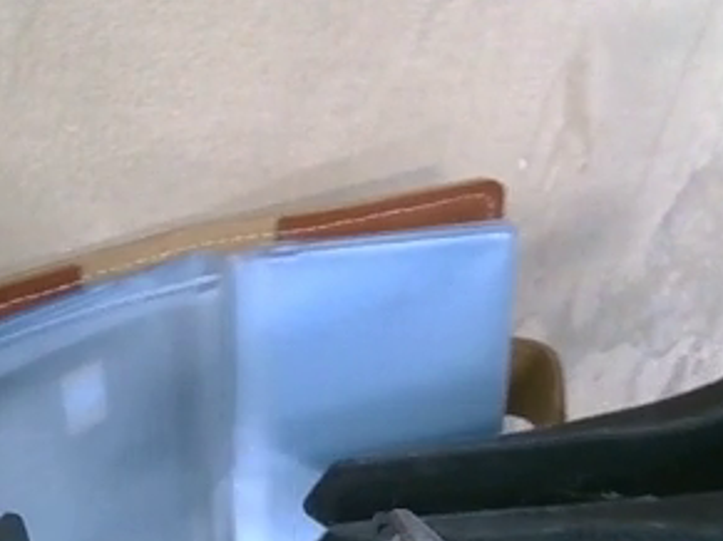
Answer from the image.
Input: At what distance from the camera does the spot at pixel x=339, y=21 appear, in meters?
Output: I'd estimate 0.218 m.
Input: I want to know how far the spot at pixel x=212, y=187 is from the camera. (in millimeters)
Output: Roughly 200 mm from the viewpoint.
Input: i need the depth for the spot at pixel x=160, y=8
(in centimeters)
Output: I'd estimate 18.2 cm.
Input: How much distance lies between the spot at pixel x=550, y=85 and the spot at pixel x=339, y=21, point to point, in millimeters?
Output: They're about 86 mm apart.
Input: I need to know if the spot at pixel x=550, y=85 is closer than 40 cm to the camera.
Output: yes
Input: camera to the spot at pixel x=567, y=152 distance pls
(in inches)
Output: The depth is 11.8 in.
